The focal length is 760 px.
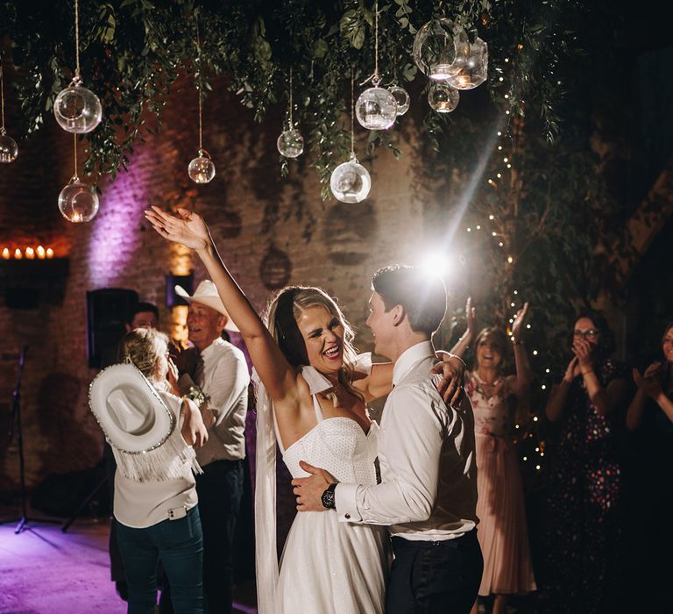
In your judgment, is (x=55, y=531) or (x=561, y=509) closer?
(x=561, y=509)

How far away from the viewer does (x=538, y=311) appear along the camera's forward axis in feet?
15.9

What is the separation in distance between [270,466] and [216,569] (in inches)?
68.1

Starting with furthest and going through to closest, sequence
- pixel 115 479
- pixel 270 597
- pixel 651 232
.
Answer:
pixel 651 232, pixel 115 479, pixel 270 597

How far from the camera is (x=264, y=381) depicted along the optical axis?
7.79ft

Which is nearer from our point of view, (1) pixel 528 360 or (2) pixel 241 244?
(1) pixel 528 360

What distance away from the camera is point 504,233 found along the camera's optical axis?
4.88 m

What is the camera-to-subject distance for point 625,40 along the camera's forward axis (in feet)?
16.4

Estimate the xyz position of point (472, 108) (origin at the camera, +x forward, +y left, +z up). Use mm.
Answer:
(4887, -874, 1273)

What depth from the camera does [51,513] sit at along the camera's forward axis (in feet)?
24.2

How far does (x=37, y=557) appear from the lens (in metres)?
5.91

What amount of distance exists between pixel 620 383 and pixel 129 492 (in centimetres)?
268

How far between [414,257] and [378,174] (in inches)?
25.5

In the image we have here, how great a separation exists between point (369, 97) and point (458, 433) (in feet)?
3.89

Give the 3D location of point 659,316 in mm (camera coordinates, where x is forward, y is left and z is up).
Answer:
(4930, -2089, -60)

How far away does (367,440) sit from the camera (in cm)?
250

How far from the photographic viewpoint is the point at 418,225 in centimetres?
489

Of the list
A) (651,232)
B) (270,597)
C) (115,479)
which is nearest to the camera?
(270,597)

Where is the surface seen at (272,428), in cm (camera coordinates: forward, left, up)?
(253, 21, -40)

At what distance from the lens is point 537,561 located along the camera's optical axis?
4.69 metres

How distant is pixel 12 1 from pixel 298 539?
235cm

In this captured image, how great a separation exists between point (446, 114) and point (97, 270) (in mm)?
4923

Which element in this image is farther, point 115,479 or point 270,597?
point 115,479
